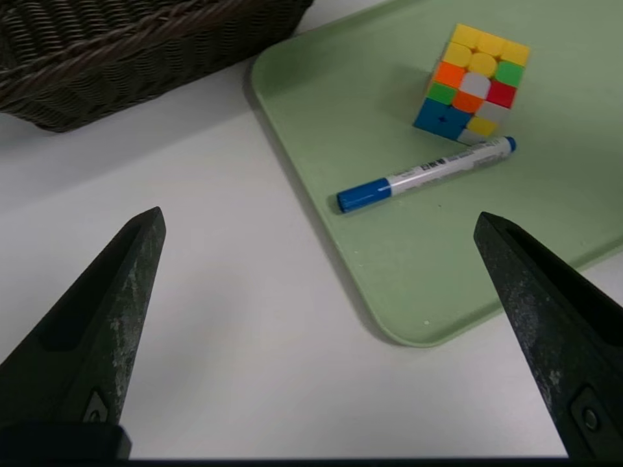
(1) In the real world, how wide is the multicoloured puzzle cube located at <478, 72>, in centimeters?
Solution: 5.6
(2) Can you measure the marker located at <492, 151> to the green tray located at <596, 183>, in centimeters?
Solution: 8.9
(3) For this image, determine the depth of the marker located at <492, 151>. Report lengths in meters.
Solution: 0.313
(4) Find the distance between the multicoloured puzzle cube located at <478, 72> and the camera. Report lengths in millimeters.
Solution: 287
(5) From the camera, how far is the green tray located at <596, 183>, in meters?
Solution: 0.321
